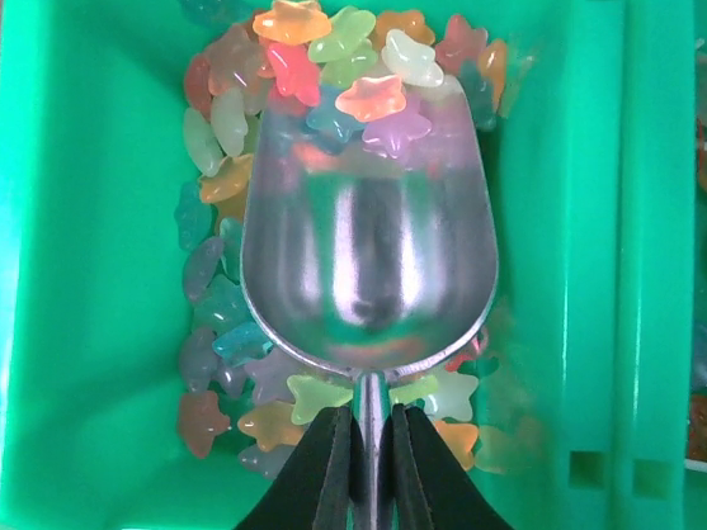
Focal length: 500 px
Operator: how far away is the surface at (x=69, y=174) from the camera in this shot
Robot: 10.4 cm from the camera.
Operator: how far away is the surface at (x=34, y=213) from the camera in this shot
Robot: 9.8 cm from the camera.
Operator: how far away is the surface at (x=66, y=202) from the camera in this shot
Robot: 10.4 cm from the camera.
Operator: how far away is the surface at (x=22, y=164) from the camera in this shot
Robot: 9.7 cm from the camera.
